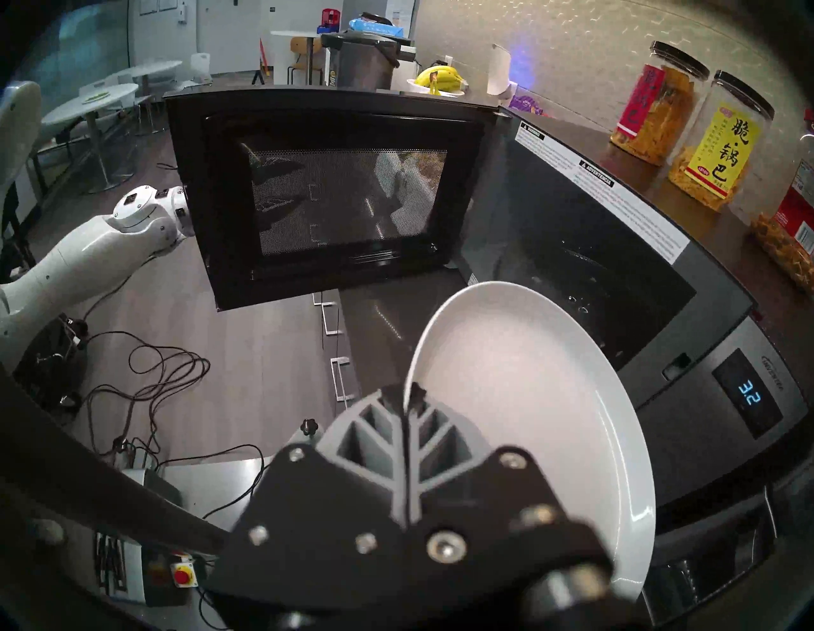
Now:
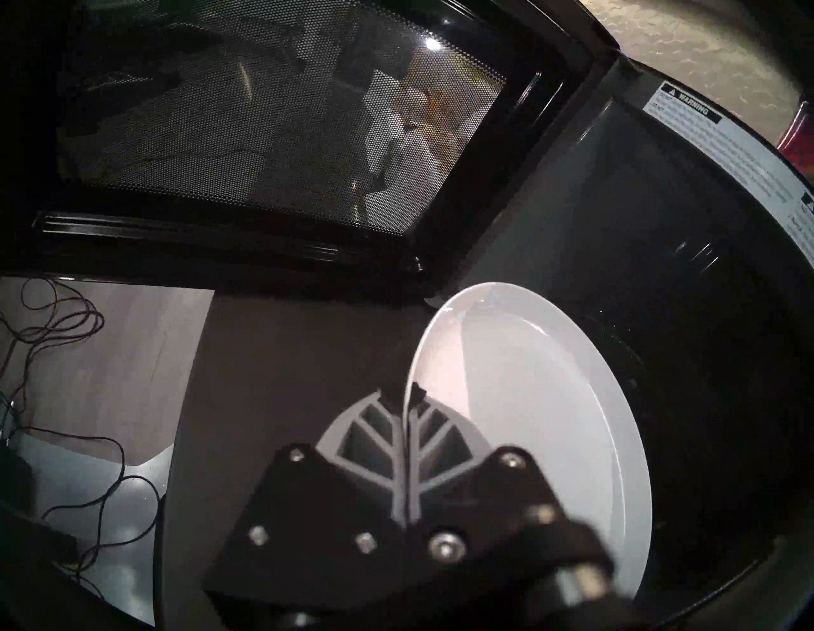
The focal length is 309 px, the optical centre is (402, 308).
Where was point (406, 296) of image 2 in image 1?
[433, 265]
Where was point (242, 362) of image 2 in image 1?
[366, 315]
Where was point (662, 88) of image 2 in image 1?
[520, 125]
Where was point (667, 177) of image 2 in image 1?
hidden
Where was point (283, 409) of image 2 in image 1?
[392, 329]
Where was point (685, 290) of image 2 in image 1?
hidden
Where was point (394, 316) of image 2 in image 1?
[430, 279]
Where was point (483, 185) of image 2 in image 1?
[453, 197]
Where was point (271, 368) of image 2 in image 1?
[380, 315]
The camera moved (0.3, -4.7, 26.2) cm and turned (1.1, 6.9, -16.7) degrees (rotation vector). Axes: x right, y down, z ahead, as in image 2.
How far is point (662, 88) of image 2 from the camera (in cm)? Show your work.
Match in image 1: (520, 125)
Lens distortion: too large to triangulate
Depth by eye ≈ 16.2 cm
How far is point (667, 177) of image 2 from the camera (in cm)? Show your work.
Match in image 1: hidden, so can't triangulate
Depth by eye ≈ 26.2 cm
